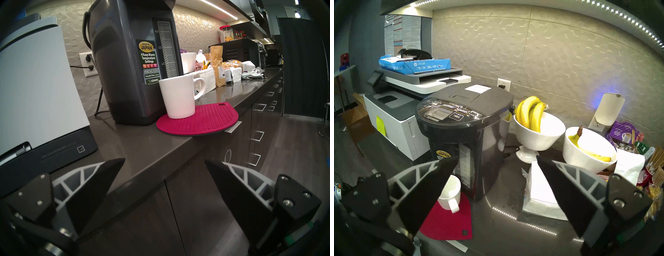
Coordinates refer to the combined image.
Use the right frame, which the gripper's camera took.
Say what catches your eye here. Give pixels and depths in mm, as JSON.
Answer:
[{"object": "top panel", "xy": [448, 106], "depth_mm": 255}]

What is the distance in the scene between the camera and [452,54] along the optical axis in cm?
71.8

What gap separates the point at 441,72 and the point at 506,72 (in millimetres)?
316

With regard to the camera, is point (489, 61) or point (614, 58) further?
point (489, 61)

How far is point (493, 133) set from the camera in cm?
29.7

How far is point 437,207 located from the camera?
0.36 metres

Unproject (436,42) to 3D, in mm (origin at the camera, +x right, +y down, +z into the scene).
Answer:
(-384, -527, 724)

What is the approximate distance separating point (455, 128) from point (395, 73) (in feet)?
1.49

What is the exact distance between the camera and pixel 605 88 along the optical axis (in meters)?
0.48

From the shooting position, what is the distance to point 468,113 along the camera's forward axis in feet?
0.80

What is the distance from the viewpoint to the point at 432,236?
0.29 metres

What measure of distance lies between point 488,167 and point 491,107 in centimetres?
18.5

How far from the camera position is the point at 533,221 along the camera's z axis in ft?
1.20

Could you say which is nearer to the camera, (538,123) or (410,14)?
(538,123)

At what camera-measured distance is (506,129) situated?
14.83 inches

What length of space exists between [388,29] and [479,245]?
1.68m

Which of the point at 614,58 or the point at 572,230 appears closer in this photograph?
the point at 572,230

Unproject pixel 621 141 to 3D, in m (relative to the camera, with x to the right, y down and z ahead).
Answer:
(0.600, 0.077, 0.505)
